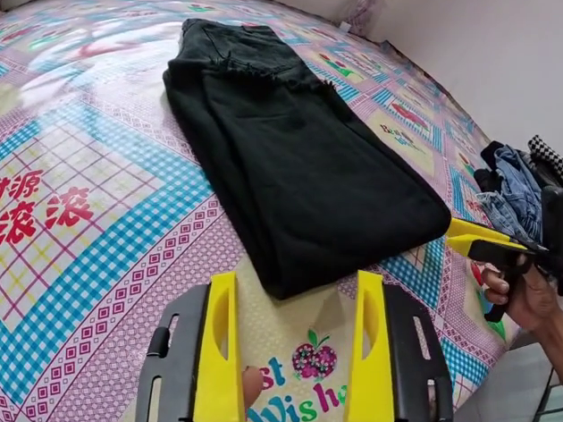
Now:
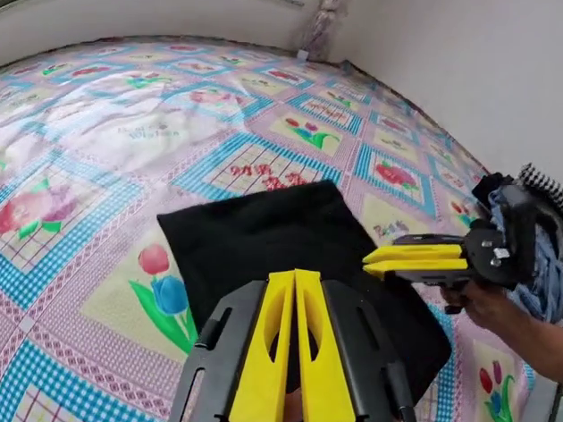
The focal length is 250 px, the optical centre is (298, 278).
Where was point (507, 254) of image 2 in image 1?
moved
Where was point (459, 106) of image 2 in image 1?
[485, 96]
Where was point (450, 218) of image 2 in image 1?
[456, 160]
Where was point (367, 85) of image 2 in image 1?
[402, 64]
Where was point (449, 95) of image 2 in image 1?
[477, 84]
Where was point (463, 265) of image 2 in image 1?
moved
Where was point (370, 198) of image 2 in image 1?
[382, 112]
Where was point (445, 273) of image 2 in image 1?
moved
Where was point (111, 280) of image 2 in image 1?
[160, 80]
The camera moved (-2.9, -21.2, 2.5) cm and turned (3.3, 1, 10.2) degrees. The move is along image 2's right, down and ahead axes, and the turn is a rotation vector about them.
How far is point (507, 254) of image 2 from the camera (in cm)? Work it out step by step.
Match in image 1: it moved, so can't triangulate
Depth by eye ≈ 20.5 cm
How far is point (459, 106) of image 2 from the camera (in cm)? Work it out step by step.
Match in image 1: (485, 96)
Lens distortion: too large to triangulate
Depth by eye ≈ 100.7 cm
